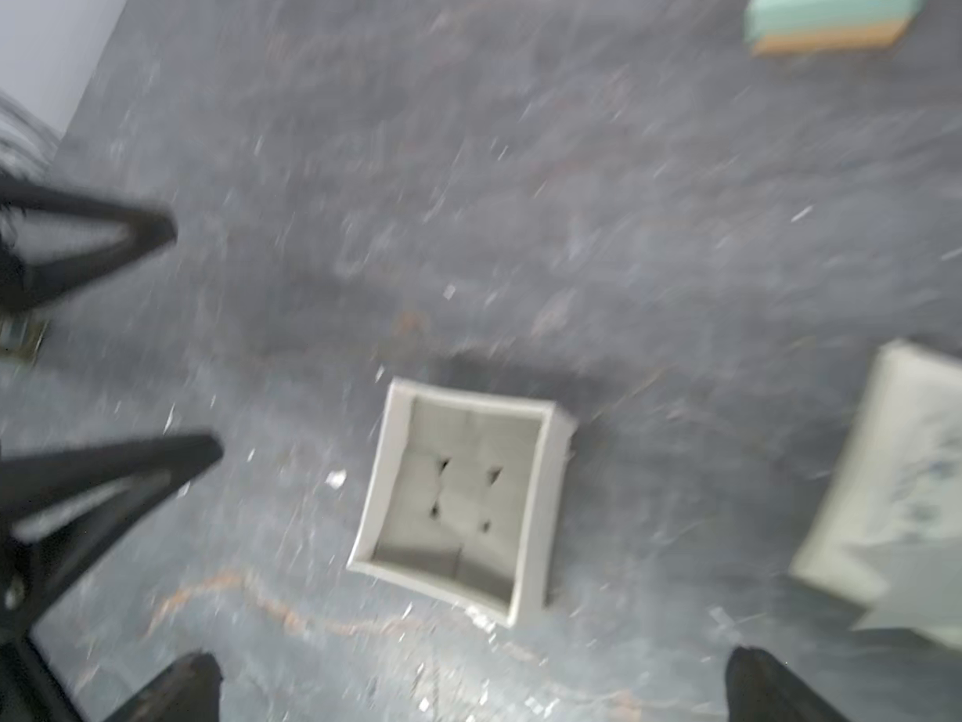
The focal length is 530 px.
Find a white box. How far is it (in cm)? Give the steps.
Location: (472, 453)
Opposite edges: (372, 477), (555, 520)
Span in pixels = √((555 − 372)² + (520 − 477)²) = 188 px
Physical span ≈ 8.2 cm
Distance from the camera = focal length × physical span / span in pixels = 530 × 8.2 / 188 = 23.1 cm
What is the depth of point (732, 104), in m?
0.219
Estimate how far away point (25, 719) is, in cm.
31.6
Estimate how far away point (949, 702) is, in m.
0.150
